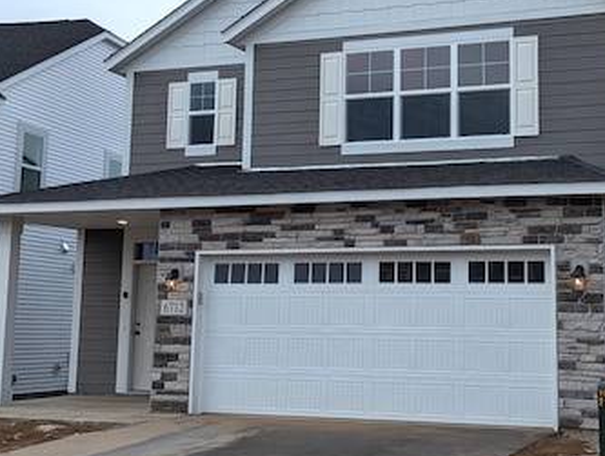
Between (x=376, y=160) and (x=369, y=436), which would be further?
(x=376, y=160)

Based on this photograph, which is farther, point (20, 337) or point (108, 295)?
point (20, 337)

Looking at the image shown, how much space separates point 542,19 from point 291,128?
3960 millimetres

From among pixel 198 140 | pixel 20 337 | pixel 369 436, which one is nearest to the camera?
pixel 369 436

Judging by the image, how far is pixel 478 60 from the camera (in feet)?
44.7

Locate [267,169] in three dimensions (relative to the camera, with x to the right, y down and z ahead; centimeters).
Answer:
(-51, -86, 1478)

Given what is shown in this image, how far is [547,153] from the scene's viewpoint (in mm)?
13078

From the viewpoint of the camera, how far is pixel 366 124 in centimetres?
1420

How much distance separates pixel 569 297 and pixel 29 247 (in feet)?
41.6

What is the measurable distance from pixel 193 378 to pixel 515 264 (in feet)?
15.2

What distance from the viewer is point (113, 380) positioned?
17473 millimetres

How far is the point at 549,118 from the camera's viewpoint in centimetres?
1314

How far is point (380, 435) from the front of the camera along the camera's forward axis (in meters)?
11.5

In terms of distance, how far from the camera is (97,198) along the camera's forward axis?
14346 millimetres

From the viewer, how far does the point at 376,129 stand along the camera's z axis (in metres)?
14.1

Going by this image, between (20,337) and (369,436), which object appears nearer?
(369,436)

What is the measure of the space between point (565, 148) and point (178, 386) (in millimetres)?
6129

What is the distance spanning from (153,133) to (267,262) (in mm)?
4303

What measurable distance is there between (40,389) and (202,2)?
30.6 feet

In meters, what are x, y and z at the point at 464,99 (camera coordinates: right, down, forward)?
(2.23, -1.78, 13.62)

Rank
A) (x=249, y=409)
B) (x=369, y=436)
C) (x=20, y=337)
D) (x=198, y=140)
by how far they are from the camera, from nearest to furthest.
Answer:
1. (x=369, y=436)
2. (x=249, y=409)
3. (x=198, y=140)
4. (x=20, y=337)

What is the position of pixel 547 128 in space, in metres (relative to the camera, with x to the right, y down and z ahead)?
(3.28, -1.33, 13.14)

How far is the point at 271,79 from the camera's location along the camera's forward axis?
1501cm
